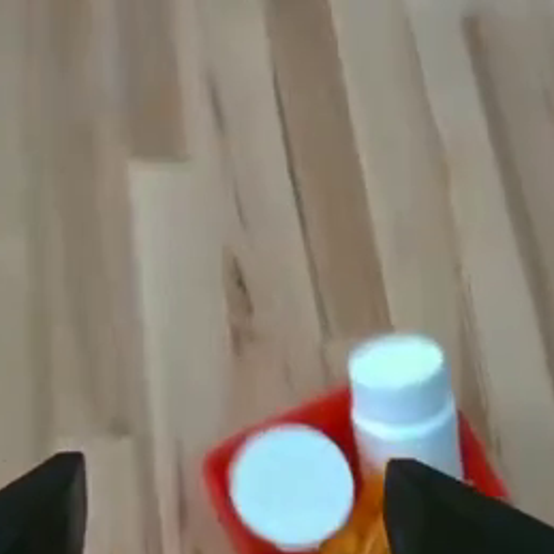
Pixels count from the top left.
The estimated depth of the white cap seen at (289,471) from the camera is 25.8 cm.
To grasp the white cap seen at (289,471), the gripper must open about 4.7 cm.
